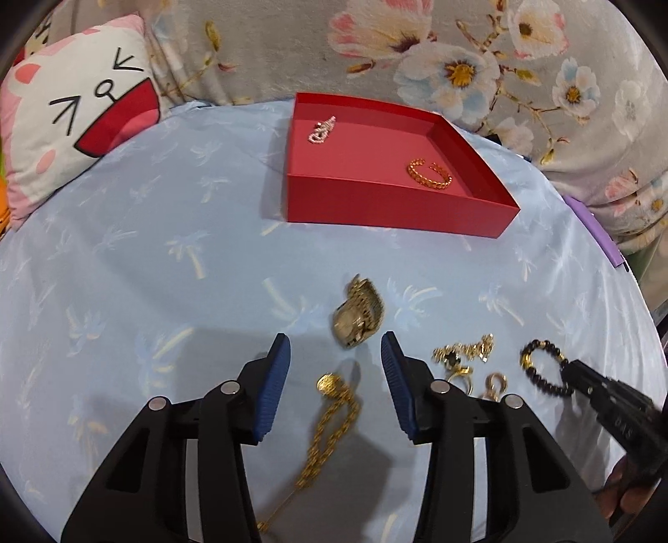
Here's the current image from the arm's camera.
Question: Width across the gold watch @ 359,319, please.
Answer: Approx. 29 mm.

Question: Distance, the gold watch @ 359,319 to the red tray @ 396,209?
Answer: Approx. 113 mm.

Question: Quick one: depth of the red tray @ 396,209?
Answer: Approx. 210 mm.

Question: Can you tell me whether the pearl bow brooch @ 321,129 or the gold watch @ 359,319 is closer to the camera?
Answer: The gold watch.

